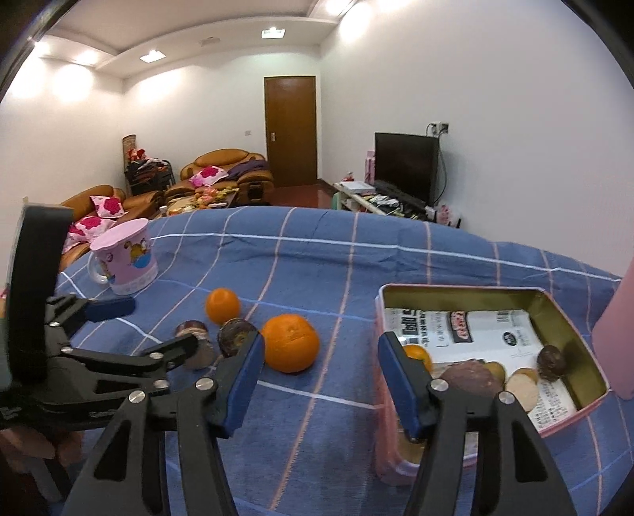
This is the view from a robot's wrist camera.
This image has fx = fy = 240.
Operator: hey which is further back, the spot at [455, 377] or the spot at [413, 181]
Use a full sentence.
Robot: Between the spot at [413, 181] and the spot at [455, 377], the one that lies farther from the camera is the spot at [413, 181].
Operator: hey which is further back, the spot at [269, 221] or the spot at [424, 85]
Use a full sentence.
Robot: Between the spot at [424, 85] and the spot at [269, 221], the one that lies farther from the camera is the spot at [424, 85].
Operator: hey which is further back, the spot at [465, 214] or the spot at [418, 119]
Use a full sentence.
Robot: Between the spot at [418, 119] and the spot at [465, 214], the one that lies farther from the camera is the spot at [418, 119].
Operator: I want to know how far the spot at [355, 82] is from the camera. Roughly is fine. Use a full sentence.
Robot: Looking through the camera, the spot at [355, 82] is about 2.2 m away.
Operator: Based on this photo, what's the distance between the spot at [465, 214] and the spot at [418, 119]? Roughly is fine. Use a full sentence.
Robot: The spot at [418, 119] lies at a distance from the spot at [465, 214] of about 0.8 m.
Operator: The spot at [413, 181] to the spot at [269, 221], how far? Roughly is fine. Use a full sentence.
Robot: The 3D distance between the spot at [413, 181] and the spot at [269, 221] comes to 1.5 m.
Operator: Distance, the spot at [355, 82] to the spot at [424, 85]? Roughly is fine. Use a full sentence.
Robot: A straight line from the spot at [355, 82] to the spot at [424, 85] would be 1.4 m long.
